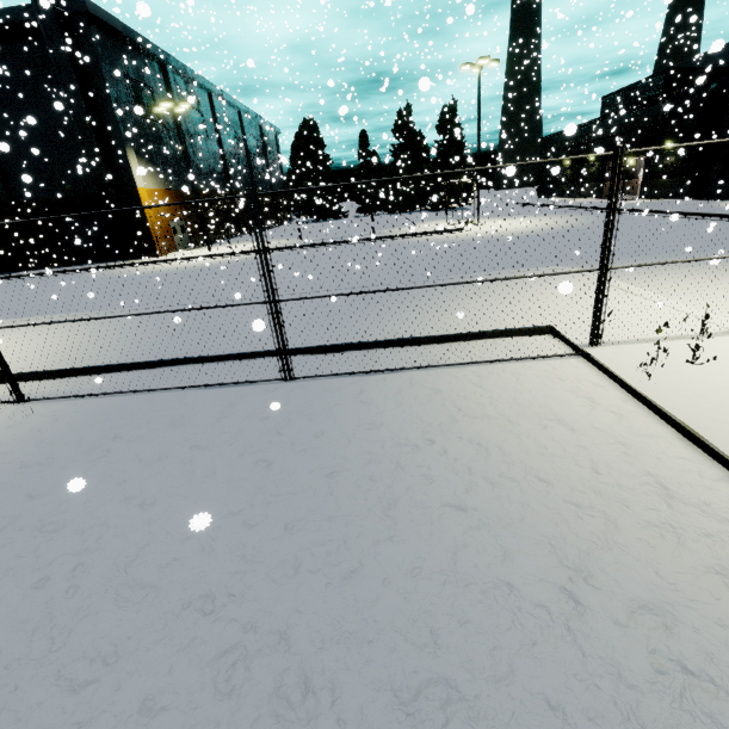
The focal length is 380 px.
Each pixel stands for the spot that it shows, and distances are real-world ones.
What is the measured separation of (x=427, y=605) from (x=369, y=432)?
7.71 ft

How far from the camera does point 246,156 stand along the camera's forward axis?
2100 inches

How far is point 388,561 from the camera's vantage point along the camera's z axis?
3234mm

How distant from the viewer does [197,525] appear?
3.13m

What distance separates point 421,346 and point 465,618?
535 centimetres

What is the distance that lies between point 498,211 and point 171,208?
104ft

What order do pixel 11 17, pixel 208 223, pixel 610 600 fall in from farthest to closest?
pixel 208 223, pixel 11 17, pixel 610 600

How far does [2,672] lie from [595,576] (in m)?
4.34

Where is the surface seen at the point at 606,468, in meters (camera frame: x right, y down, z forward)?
(2.49, 1.06, 3.92)

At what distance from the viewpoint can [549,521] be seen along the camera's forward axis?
3.39 metres

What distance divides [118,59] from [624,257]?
3561 centimetres

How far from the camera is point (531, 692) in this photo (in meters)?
2.30

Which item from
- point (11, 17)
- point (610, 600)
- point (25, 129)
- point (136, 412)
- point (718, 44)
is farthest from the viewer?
point (25, 129)

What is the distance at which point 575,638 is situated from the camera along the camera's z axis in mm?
2543

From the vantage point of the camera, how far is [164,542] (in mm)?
3673

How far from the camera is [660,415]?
4.58m

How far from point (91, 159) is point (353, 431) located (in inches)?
1234

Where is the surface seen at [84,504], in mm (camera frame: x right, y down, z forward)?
(-3120, 1550, 4303)

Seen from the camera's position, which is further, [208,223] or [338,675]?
[208,223]

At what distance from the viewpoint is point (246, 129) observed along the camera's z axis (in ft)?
173

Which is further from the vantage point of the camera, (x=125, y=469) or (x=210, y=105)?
(x=210, y=105)

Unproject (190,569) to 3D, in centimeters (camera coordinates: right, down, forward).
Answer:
(-151, 178, 336)

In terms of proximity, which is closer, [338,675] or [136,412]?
[338,675]
